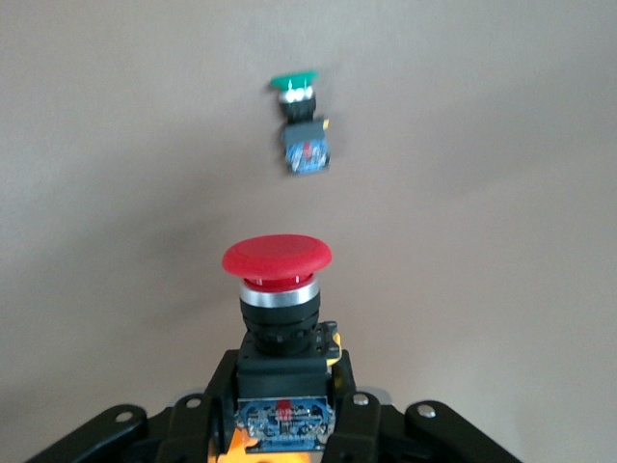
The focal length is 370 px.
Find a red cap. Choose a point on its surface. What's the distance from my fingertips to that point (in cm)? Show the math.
Where the fingertips would meet: at (286, 368), depth ~ 16.4 cm
Red cap: at (278, 258), depth ~ 12.9 cm
Forward = object depth - fingertip depth = 12.9 - 16.4 = -3.5 cm
Right of the fingertips ~ 0.0 cm
Down from the fingertips ~ -5.1 cm
Distance = sqrt(forward**2 + right**2 + down**2) = sqrt((-3.5)**2 + 0.0**2 + (-5.1)**2) = 6.2 cm
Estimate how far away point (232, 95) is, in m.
0.31
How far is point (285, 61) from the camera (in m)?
0.30
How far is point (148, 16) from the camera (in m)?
0.28
